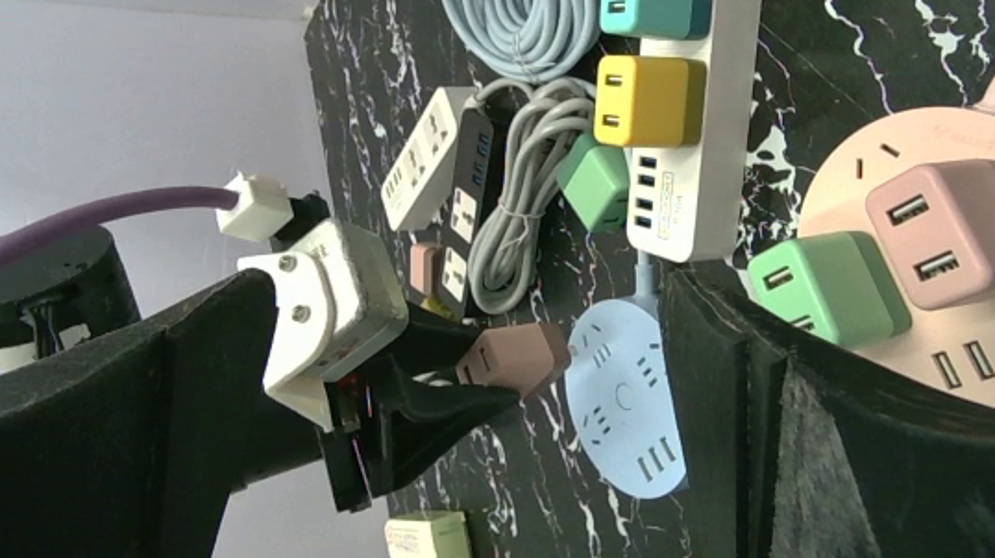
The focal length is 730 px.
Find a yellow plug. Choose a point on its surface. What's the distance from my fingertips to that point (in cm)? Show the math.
Where the fingertips would meet: at (466, 284), depth ~ 14.9 cm
Yellow plug: at (650, 98), depth ~ 31.9 cm
Ahead = object depth - fingertip depth = 31.9 - 14.9 = 17.0 cm
Right of the fingertips ~ 7.1 cm
Down from the fingertips ~ -6.2 cm
Total distance = sqrt(ahead**2 + right**2 + down**2) = sqrt(17.0**2 + 7.1**2 + (-6.2)**2) = 19.4 cm
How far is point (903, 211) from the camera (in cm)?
21.5
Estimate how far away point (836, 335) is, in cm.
23.7
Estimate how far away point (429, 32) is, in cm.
64.5
